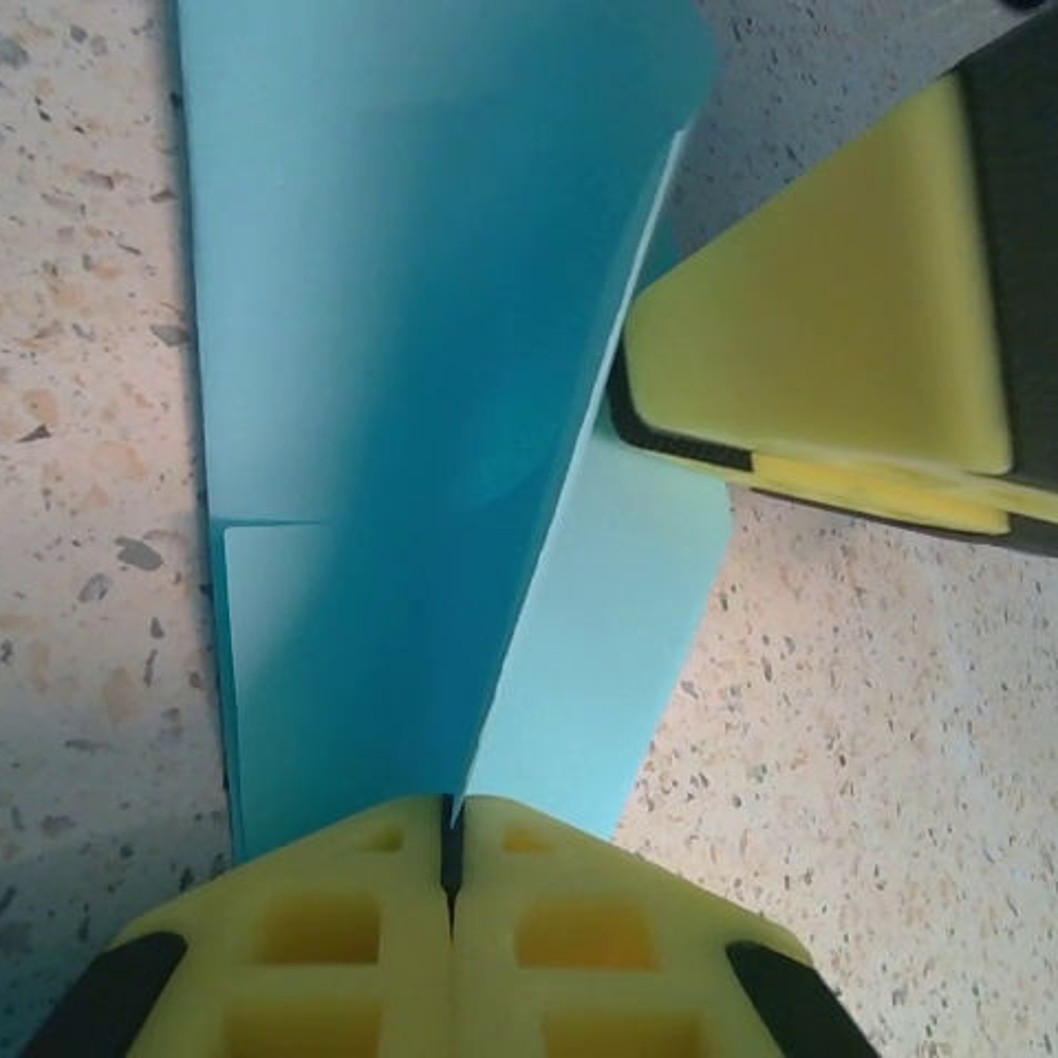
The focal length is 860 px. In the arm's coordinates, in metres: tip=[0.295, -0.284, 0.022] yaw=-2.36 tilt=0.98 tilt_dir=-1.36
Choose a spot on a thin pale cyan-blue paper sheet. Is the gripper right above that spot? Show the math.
Thin pale cyan-blue paper sheet: at (430, 177)
Where the gripper would land: (388, 838)
Offset right in the picture: about 0.000 m
Offset up in the picture: about 0.091 m
Picture right, in the arm's axes = (cos(yaw), sin(yaw)) = (cos(-2.36), sin(-2.36)) = (-0.710, -0.704)
Picture up, in the arm's axes = (-sin(yaw), cos(yaw)) = (0.704, -0.710)
Move = offset right * picture right + offset up * picture up = 0.000 * (-0.710, -0.704) + 0.091 * (0.704, -0.710) = (0.064, -0.065) m
Goal = tip + move = (0.295, -0.284) + (0.064, -0.065) = (0.359, -0.349) m
Distance to move = sqrt(0.064^2 + (-0.065)^2) = 0.091 m
Lined up (within 0.02 m)? 0.091 >= 0.02, so no
